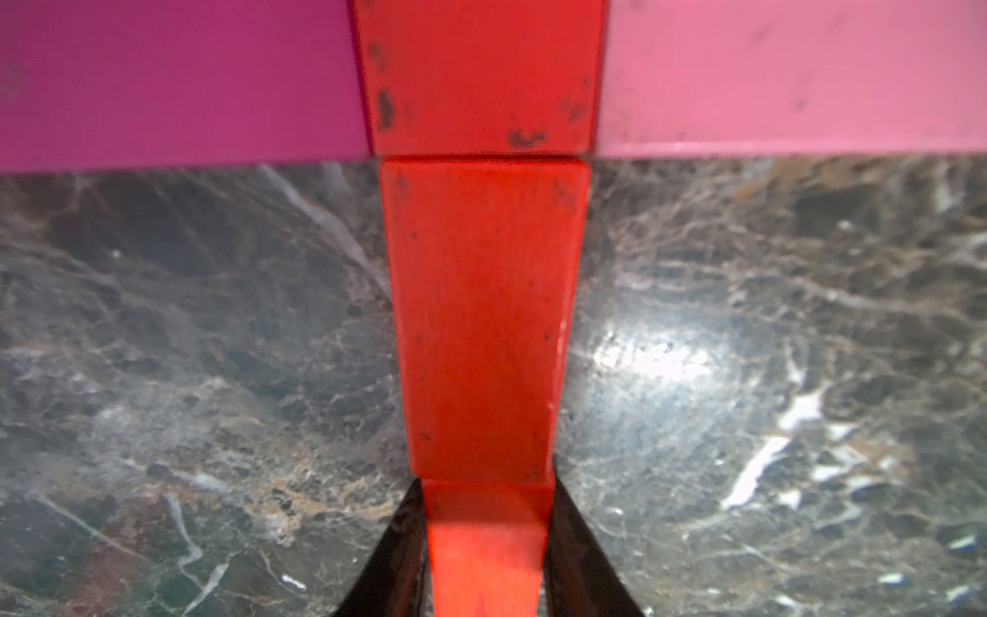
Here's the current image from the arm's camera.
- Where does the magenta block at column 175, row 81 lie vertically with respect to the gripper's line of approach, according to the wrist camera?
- Up 9.2 cm.
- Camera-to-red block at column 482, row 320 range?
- 5.6 cm.
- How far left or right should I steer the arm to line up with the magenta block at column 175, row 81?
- Left 4.1 cm.
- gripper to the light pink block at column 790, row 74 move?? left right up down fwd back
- Right 3.7 cm, up 9.2 cm and back 1.3 cm.
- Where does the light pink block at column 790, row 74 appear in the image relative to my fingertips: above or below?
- Above.
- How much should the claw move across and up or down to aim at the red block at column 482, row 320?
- Left 0.0 cm and up 6.0 cm.
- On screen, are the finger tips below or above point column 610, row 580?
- Above.
